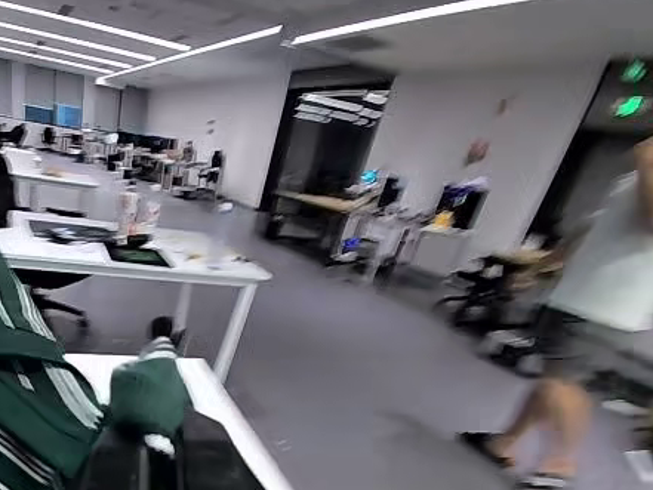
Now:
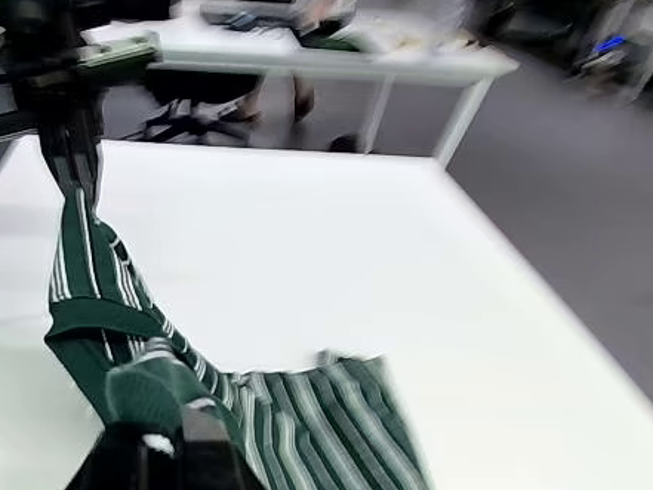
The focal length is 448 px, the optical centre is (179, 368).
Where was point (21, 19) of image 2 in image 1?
moved
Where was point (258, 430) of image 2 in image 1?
out of view
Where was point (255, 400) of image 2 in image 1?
out of view
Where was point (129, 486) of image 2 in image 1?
on the gripper
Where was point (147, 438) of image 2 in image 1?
on the gripper
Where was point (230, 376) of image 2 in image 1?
out of view
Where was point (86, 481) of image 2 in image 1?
on the gripper
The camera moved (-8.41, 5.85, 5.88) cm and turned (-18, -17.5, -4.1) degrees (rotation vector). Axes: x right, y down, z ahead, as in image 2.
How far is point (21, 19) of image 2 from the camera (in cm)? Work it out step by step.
In image 1: it moved, so can't triangulate
Depth by eye ≈ 27.2 cm
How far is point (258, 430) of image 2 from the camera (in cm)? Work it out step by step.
In image 1: out of view, so can't triangulate
Depth by eye ≈ 37.3 cm
